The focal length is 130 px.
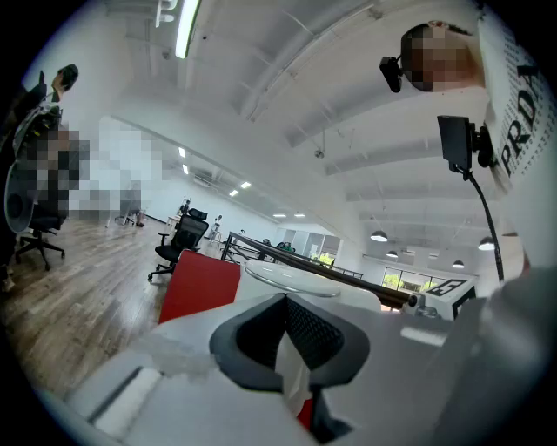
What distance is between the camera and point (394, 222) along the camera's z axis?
13.060ft

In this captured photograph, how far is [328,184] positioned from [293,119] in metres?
2.216

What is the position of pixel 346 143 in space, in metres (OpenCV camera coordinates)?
(1.451, -1.846, 2.422)

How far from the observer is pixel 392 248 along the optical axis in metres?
4.874

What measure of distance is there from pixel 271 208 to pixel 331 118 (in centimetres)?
428.9

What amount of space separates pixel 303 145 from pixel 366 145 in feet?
4.668

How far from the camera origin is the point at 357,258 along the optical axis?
208.50 inches

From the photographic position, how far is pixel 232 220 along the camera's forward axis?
5707 millimetres

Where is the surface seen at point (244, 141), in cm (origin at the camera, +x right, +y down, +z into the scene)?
(-72.5, -175.7, 236.8)

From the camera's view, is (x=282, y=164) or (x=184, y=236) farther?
(x=282, y=164)

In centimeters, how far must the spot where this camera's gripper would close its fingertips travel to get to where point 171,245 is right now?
231.7

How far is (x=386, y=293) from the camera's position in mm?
417

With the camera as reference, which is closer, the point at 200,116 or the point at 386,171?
the point at 200,116

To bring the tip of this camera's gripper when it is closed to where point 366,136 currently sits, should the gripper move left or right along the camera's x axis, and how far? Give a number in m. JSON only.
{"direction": "right", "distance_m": 1.718}

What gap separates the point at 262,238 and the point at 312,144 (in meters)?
4.231

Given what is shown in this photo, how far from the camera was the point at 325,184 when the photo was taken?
3809 mm

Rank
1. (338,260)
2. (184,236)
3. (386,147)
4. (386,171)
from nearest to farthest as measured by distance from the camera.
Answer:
(184,236) → (386,147) → (386,171) → (338,260)

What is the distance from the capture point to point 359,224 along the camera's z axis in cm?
522.0

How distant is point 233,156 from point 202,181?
11.222 ft

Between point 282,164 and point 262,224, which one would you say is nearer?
point 282,164

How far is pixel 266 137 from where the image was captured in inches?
102.68

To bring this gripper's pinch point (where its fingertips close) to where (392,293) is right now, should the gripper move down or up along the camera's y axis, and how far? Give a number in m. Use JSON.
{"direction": "down", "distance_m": 0.213}

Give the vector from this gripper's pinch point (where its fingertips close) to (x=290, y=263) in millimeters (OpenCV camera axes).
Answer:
(62, 207, 820)

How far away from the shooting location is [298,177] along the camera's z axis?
3236 millimetres

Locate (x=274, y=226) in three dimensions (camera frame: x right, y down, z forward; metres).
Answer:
(-0.270, -0.022, 6.004)

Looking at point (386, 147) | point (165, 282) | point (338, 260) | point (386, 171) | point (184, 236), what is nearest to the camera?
point (165, 282)

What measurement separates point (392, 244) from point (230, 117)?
733.0cm
